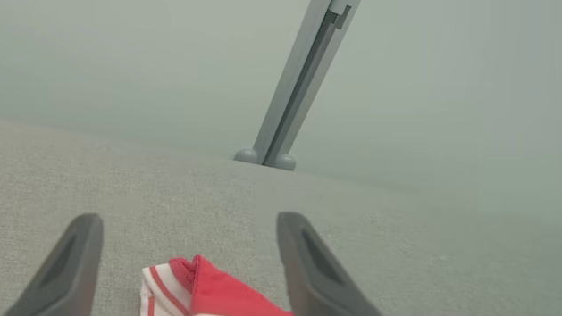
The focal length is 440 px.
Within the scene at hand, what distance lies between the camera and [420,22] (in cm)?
72.4

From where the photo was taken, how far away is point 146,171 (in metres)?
0.364

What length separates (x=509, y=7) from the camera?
2.440 ft

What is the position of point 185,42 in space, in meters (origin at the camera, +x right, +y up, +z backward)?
(-0.141, 0.170, -0.642)

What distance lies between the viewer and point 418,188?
0.889 metres

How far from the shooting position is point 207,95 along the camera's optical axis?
0.693 meters

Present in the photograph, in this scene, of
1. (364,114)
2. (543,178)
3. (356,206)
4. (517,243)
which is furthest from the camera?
(543,178)

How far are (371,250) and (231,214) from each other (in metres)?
0.123

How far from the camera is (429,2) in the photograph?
2.335 feet

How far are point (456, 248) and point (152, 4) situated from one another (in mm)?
484

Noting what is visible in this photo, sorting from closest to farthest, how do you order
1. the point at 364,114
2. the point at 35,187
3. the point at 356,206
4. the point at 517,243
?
the point at 35,187 → the point at 356,206 → the point at 517,243 → the point at 364,114

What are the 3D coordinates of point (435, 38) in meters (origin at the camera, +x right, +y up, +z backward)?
(0.233, 0.182, -0.743)

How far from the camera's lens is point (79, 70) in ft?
2.028

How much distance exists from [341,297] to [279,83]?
652 mm

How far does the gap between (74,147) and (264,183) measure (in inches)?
7.03

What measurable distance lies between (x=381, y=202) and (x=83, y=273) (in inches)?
16.87

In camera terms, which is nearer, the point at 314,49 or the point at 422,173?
the point at 314,49

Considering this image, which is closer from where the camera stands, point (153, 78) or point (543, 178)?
point (153, 78)

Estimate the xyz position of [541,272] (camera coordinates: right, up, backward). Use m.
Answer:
(0.259, -0.117, -0.477)

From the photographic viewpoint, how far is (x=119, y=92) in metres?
0.651

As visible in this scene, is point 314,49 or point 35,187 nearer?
point 35,187

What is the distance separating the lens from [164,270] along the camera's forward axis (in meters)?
0.237

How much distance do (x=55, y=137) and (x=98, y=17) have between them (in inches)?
11.29
